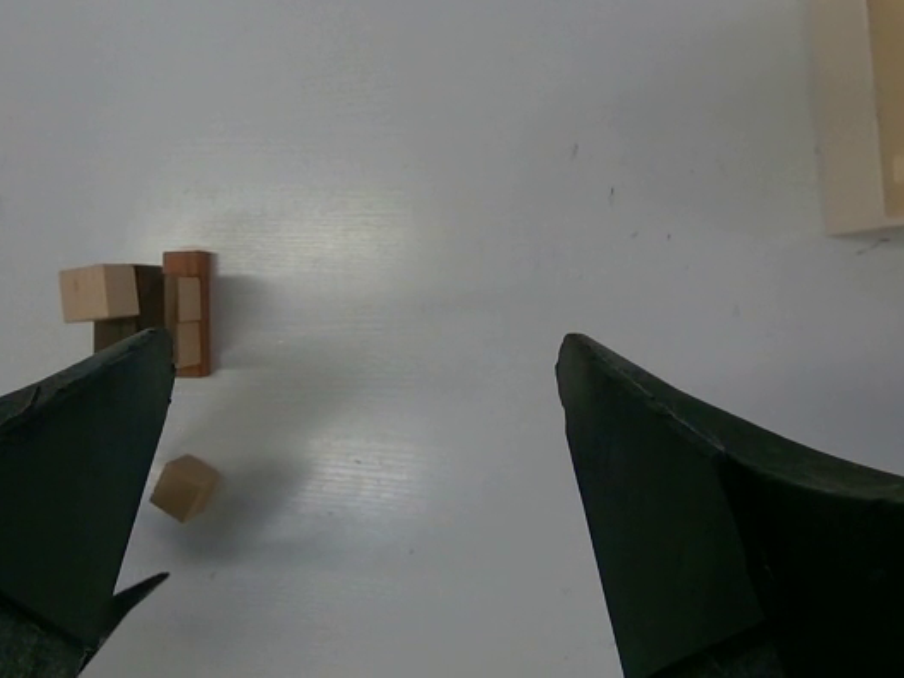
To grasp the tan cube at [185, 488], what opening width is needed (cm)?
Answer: 3.5
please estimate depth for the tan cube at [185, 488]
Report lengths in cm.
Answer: 45.6
